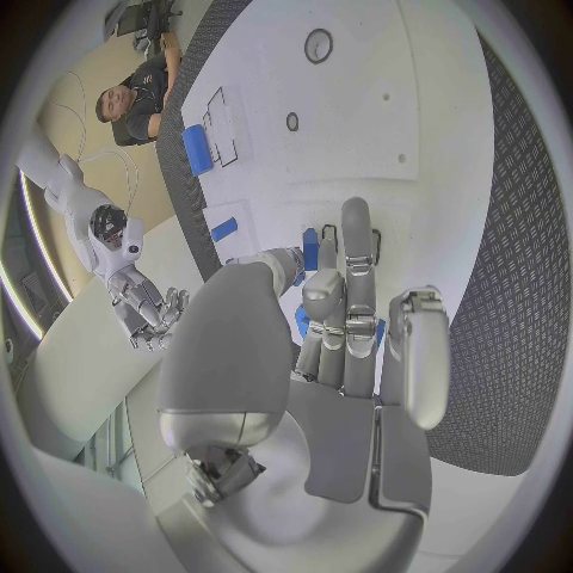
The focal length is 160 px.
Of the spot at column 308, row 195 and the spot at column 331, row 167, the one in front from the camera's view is the spot at column 331, row 167.
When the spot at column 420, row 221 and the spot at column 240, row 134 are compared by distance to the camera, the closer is the spot at column 420, row 221.
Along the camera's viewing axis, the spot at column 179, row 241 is 110.6cm out.
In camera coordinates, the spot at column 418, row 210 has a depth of 7.8cm.
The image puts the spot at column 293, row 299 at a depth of 21.2cm.
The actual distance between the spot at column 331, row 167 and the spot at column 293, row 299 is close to 13.9cm.
